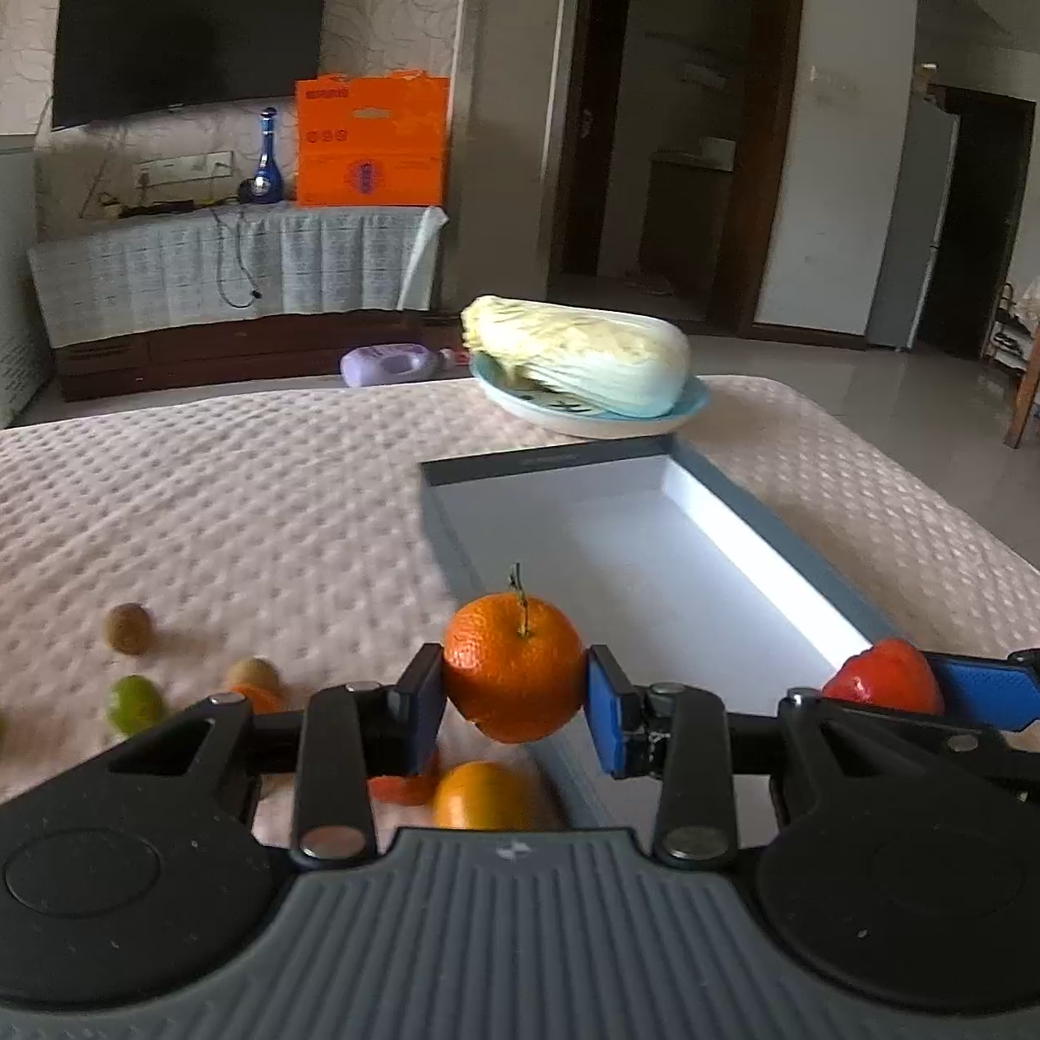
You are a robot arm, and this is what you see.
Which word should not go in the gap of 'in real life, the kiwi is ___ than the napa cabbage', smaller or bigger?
Bigger.
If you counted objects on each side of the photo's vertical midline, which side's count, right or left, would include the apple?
Right.
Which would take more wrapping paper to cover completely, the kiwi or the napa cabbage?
The napa cabbage.
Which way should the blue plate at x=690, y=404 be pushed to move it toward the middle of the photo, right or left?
Left.
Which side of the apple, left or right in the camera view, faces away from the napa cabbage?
Right.
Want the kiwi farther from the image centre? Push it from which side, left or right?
Right.
